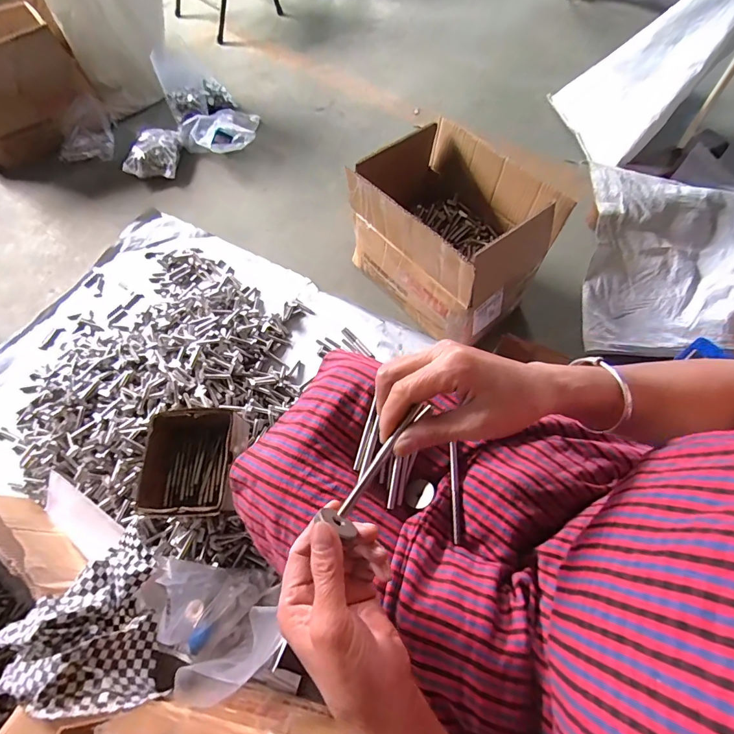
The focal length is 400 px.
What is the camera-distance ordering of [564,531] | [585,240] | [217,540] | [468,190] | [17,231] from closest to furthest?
[564,531] → [217,540] → [468,190] → [585,240] → [17,231]

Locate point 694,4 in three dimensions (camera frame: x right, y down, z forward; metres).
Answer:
(0.709, -0.785, 0.855)

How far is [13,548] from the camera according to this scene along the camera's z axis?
55.3cm

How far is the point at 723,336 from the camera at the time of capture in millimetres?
804

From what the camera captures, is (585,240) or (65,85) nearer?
(585,240)

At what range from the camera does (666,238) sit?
89.9 centimetres

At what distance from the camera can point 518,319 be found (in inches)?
34.95

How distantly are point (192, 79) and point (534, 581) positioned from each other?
1.57 metres

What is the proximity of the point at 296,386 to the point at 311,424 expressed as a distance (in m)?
0.44

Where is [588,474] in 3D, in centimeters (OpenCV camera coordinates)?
(20.7, 10.0, 36.9)

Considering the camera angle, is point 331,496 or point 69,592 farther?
point 69,592

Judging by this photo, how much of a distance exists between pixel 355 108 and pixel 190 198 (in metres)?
0.63

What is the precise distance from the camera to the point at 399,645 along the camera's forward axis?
263 mm

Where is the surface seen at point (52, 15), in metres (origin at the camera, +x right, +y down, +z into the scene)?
(-0.908, -1.016, 1.146)

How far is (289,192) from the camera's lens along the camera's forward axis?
1.06 meters

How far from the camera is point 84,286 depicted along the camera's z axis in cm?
98.2

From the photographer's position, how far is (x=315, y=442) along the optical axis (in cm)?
37.8

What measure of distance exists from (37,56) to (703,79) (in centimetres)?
172.3

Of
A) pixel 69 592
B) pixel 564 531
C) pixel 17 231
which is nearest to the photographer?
pixel 564 531

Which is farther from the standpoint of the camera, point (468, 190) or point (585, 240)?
point (585, 240)

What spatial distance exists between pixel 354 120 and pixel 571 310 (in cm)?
100.8

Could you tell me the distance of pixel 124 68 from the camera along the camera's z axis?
1.22 m

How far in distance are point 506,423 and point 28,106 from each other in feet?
5.11
